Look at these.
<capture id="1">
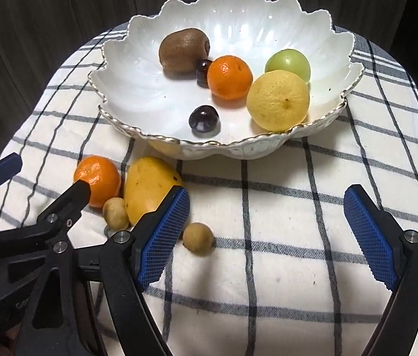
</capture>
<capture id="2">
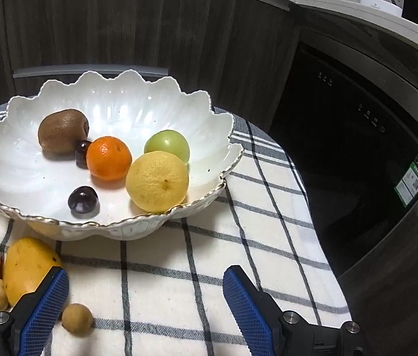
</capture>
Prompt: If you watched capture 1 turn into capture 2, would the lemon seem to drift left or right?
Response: left

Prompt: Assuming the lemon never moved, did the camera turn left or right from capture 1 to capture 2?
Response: right

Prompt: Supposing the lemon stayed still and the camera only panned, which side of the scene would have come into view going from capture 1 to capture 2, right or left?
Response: right

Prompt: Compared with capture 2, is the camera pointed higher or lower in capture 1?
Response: lower

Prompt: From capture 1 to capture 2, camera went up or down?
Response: up

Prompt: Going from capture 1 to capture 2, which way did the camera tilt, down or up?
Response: up

